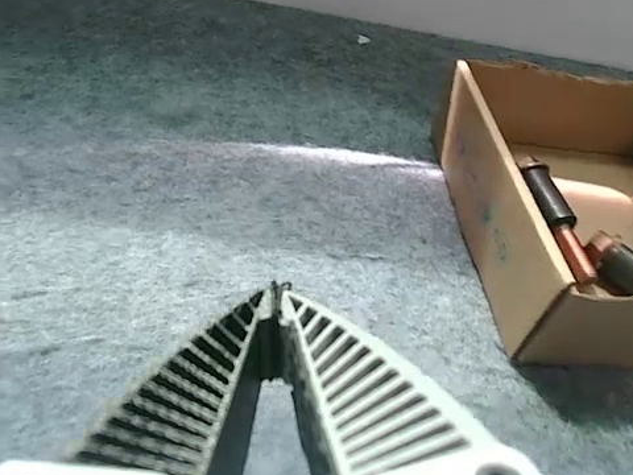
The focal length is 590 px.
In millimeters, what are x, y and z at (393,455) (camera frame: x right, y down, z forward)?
(11, 31, 85)

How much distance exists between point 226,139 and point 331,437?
24.3 cm

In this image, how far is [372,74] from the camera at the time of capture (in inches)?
15.18

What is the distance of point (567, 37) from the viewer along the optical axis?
1.462 feet

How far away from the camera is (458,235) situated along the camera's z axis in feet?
0.968

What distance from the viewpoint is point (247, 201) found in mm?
284

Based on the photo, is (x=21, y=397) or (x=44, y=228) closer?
(x=21, y=397)

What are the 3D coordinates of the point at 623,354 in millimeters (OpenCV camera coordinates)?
(126, 48, 247)

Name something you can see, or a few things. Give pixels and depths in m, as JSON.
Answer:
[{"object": "box", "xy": [488, 207], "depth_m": 0.269}]

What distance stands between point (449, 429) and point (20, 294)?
19.1 cm

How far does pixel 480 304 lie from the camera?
0.267 m

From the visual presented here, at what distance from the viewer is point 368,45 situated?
41.1 cm

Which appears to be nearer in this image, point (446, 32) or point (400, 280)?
point (400, 280)

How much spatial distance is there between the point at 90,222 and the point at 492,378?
18.0cm

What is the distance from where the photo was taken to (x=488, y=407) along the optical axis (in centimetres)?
23.3

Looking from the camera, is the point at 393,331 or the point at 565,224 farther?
the point at 565,224

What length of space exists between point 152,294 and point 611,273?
0.676ft

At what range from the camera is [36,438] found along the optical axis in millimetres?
194
